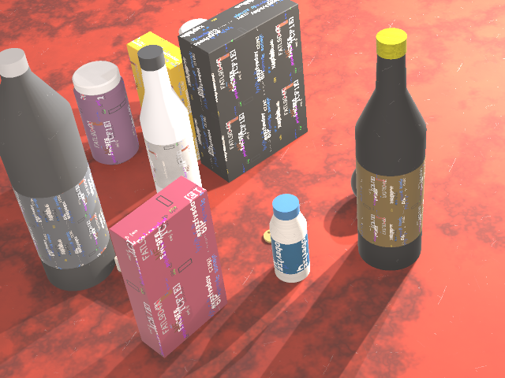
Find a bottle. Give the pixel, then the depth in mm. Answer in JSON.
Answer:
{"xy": [289, 239], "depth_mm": 975}

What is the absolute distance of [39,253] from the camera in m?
1.025

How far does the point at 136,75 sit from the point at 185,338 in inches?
15.22

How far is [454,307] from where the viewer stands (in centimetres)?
97.2

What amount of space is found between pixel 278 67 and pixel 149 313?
15.19 inches

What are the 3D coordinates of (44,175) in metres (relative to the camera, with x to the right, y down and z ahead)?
(-0.222, -0.015, 0.924)

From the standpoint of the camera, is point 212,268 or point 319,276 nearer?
point 212,268

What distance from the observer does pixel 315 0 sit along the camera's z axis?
1.497 m

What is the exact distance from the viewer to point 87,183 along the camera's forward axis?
97.4 cm

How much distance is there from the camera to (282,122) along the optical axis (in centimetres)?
118.2

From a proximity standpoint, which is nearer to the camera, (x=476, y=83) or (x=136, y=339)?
(x=136, y=339)

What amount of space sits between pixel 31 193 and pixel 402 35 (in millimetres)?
429

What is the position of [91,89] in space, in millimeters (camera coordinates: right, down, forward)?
(-210, -130, 1128)

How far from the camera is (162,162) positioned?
3.533 feet

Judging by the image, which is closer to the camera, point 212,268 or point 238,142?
point 212,268

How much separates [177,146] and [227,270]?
164 mm

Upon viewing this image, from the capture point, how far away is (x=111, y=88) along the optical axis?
3.735 feet

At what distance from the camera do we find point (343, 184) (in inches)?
44.94
